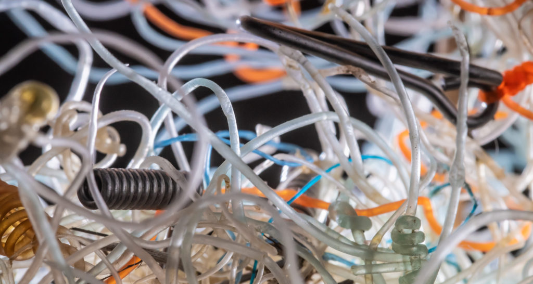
**Question:** What's the spatial distance between the coiled black spring at 133,189 and the black metal wire at 373,67?
**Answer:** 2.1 cm

**Question:** Okay, and how long is the black metal wire at 373,67?
**Answer:** 2.2 cm

